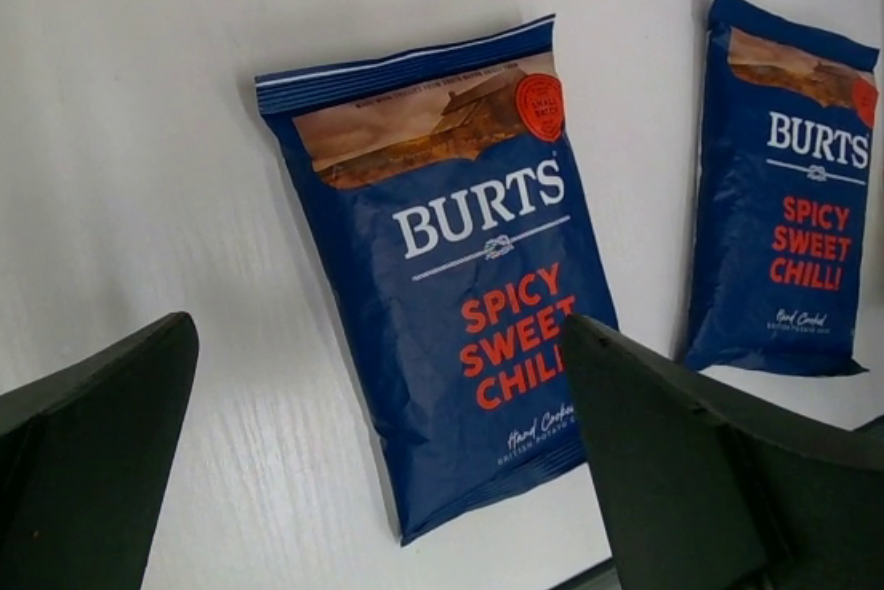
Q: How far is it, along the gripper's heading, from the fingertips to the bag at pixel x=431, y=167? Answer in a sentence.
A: The gripper's remaining advance to be level with the bag at pixel x=431, y=167 is 10.0 cm.
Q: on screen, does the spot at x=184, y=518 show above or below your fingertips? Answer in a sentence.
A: The spot at x=184, y=518 appears below the fingertips in the photo.
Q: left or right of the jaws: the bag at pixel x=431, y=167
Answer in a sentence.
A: Relative to the gripper, the bag at pixel x=431, y=167 is on the right.
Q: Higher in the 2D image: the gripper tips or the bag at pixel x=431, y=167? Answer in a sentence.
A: The bag at pixel x=431, y=167 is higher in the 2D image.
